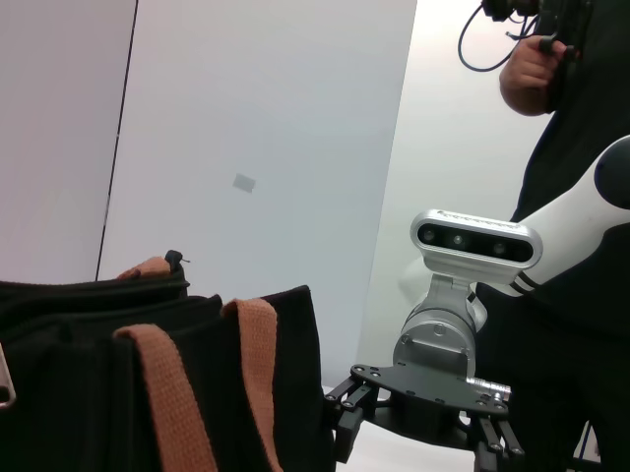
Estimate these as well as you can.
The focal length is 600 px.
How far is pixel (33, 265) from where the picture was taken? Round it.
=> Somewhere near 0.73 m.
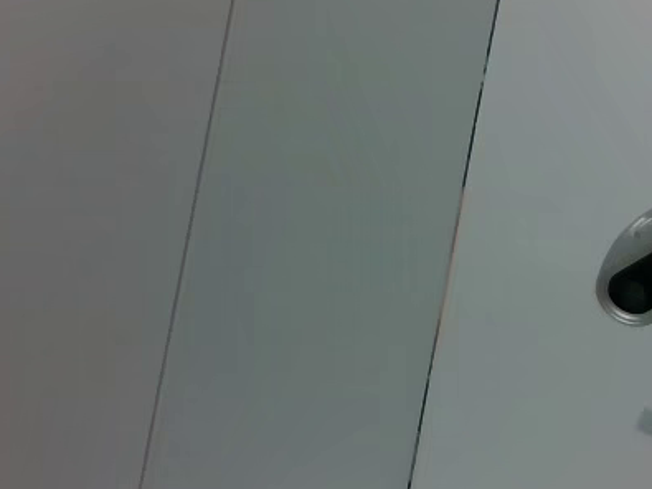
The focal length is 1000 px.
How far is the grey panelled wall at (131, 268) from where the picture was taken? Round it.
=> Somewhere near 0.50 m.
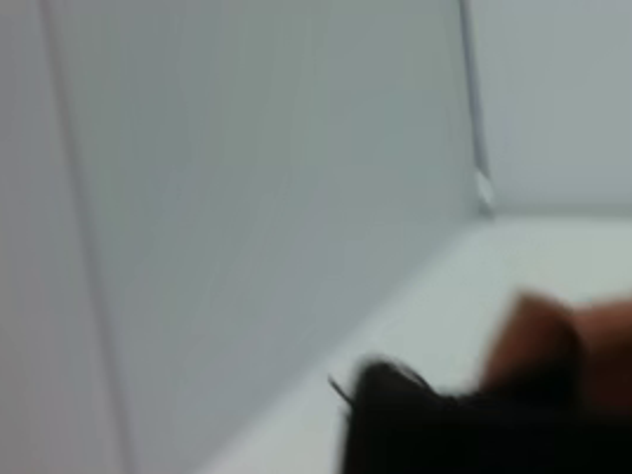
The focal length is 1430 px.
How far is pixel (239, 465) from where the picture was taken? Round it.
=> Somewhere near 0.63 m.
